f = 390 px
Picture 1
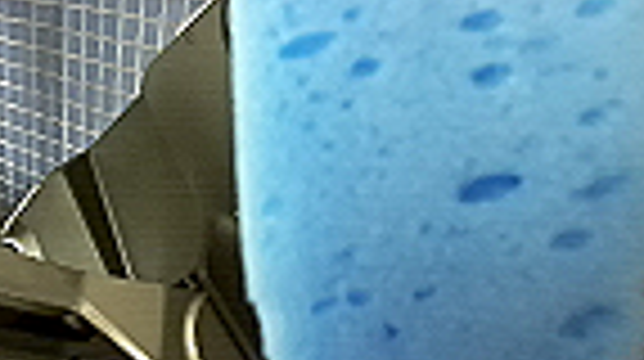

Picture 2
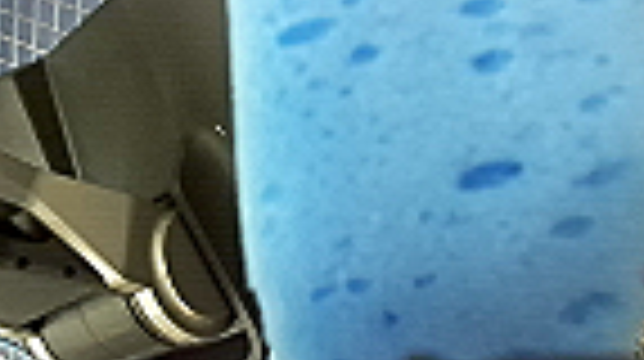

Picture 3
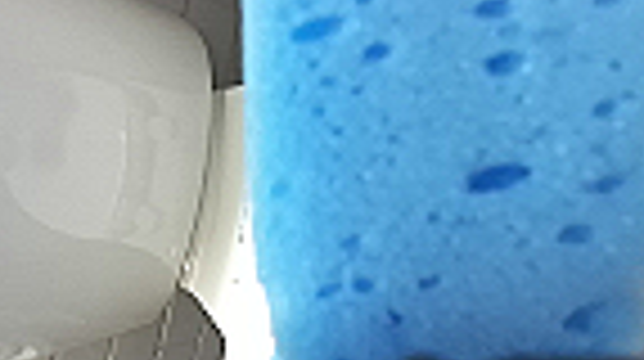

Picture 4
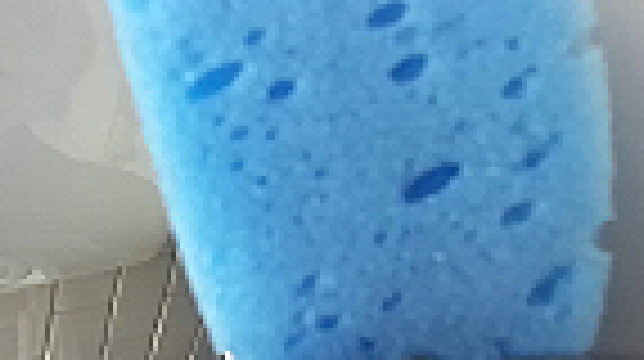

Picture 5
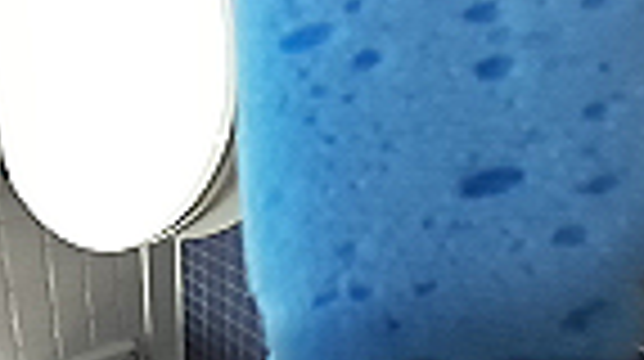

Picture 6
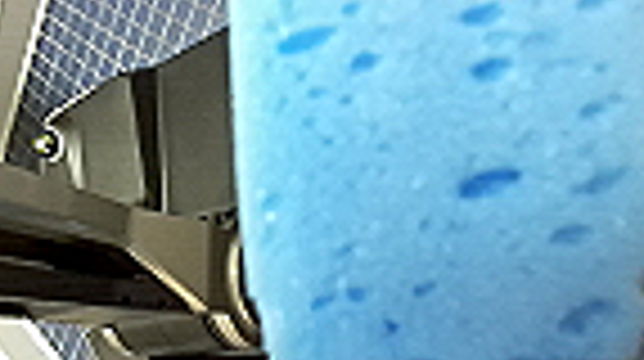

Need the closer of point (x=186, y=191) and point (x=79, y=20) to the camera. point (x=186, y=191)
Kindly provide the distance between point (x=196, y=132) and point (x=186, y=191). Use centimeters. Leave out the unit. 7.8
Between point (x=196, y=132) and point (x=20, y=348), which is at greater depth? point (x=20, y=348)
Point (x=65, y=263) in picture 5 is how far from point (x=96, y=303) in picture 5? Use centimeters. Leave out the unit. 15.4
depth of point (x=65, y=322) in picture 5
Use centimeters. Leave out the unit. 93.8
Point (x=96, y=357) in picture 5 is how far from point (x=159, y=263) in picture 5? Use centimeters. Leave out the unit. 28.3
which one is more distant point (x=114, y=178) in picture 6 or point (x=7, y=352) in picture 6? point (x=7, y=352) in picture 6
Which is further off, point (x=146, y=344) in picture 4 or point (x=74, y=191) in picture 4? point (x=146, y=344) in picture 4
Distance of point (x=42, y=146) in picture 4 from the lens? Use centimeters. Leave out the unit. 25.6
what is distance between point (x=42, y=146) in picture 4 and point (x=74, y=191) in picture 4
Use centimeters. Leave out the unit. 4.3
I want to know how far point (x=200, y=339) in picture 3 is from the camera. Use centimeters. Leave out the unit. 73.1
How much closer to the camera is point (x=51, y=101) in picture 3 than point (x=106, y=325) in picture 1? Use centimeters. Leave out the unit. 4.3
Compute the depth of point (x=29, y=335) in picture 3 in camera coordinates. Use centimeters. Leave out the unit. 33.2
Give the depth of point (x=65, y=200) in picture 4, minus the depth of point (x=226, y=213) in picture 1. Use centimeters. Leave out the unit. -11.6
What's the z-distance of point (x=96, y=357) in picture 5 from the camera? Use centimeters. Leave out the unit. 100.0
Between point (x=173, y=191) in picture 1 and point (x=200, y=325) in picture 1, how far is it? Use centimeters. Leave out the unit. 18.5
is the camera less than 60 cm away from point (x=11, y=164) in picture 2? Yep.
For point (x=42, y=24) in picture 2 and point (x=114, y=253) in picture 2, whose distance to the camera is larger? point (x=42, y=24) in picture 2
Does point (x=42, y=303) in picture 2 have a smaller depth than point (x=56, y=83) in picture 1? Yep.
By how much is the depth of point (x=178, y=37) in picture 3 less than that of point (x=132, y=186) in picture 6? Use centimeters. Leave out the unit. 13.8
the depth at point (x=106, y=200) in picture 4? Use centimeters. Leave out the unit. 30.3
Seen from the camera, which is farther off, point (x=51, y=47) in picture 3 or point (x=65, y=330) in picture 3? point (x=65, y=330) in picture 3
